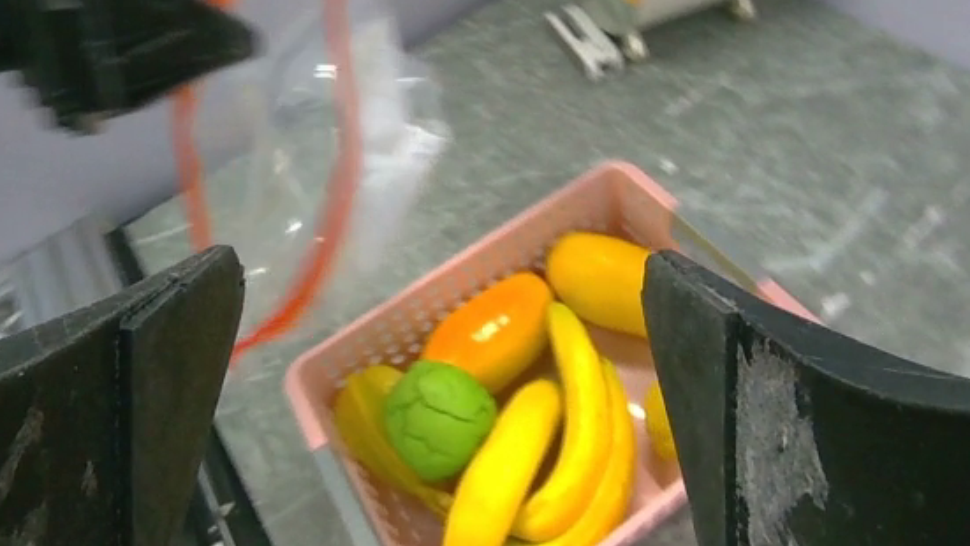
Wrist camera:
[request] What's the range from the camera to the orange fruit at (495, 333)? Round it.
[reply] Roughly 48 cm from the viewpoint.
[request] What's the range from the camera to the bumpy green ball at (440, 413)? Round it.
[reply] Roughly 41 cm from the viewpoint.
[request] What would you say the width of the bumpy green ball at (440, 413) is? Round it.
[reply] About 6 cm, judging by the image.
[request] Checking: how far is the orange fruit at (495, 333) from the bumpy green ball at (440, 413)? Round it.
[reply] The distance is about 9 cm.
